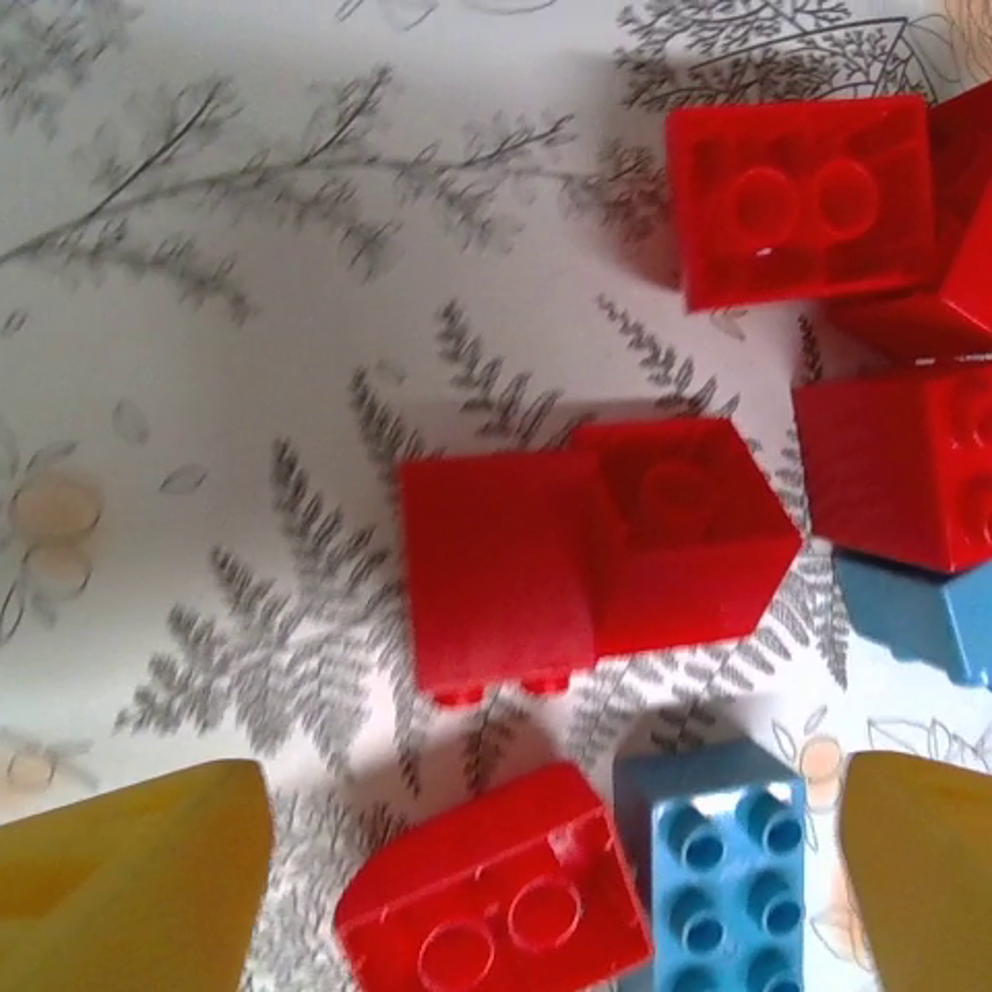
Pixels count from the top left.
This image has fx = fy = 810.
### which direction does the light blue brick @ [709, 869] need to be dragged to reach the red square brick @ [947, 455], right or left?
Right

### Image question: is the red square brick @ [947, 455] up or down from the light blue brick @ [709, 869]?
Up

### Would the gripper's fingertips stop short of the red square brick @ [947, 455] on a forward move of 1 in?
Yes

